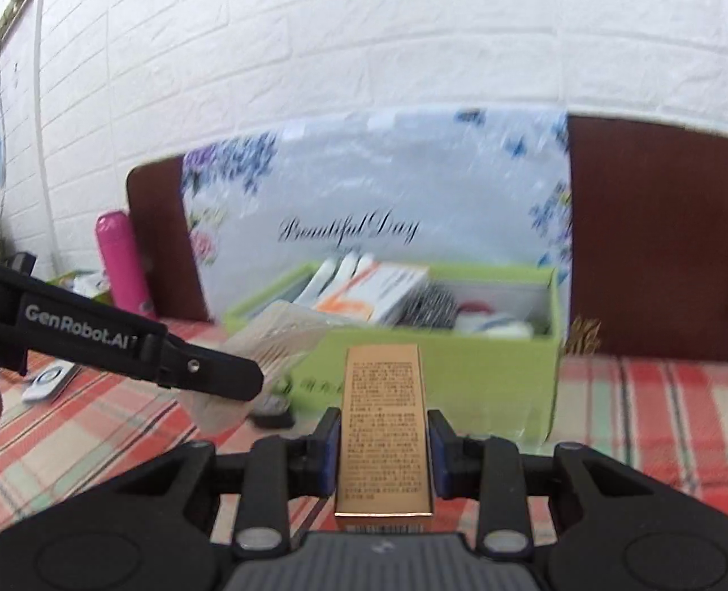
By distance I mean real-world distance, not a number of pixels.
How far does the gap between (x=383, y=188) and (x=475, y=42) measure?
0.613ft

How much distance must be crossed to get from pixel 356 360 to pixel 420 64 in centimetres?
36.5

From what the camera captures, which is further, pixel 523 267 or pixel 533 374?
pixel 523 267

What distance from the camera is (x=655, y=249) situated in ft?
1.103

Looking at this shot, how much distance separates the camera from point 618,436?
0.882ft

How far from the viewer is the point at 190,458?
80 mm

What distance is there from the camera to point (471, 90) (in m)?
0.384

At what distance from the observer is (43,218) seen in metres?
0.799

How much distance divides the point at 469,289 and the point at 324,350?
17.6 cm

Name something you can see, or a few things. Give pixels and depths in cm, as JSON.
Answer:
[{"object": "pink bottle", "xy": [124, 267], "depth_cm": 58.1}, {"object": "gold carton", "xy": [385, 431], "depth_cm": 12.7}]

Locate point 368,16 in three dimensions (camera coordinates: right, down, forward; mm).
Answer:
(2, -311, 393)

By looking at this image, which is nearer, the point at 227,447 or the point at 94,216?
the point at 227,447

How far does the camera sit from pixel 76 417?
375 mm

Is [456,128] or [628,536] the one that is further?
[456,128]

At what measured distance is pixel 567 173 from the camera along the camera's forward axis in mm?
353

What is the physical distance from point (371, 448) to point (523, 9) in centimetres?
42.6

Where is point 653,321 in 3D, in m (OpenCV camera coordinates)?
(0.296, 0.023, 0.356)

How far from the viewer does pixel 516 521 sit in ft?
0.195
